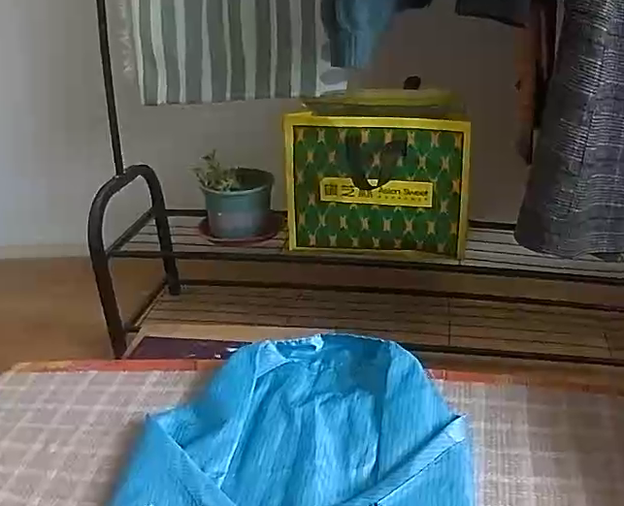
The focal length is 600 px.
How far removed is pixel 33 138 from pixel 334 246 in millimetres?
1089

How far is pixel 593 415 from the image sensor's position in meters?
0.575

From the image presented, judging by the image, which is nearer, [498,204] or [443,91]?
[443,91]

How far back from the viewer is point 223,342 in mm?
992

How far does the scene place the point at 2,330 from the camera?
1.458m

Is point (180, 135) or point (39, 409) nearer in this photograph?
point (39, 409)

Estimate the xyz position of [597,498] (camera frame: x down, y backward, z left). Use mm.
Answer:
(216, -468, -263)

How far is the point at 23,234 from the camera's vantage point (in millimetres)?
1827

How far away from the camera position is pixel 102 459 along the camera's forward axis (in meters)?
0.574

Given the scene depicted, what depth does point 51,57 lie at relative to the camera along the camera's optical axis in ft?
5.047

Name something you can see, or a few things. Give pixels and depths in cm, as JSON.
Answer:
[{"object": "yellow-green bag", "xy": [380, 193], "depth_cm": 106.8}, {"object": "potted plant", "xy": [235, 198], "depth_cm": 118.5}]

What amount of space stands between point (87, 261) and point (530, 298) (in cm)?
129.6

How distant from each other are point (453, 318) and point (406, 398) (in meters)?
0.777

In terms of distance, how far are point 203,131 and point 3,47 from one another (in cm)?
71.8

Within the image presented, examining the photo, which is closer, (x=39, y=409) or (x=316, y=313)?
(x=39, y=409)

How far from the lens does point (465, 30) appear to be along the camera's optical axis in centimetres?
115.9

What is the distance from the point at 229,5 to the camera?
1.052 metres

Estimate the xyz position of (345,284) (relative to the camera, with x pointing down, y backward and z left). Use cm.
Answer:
(7.7, -146.6, -8.3)
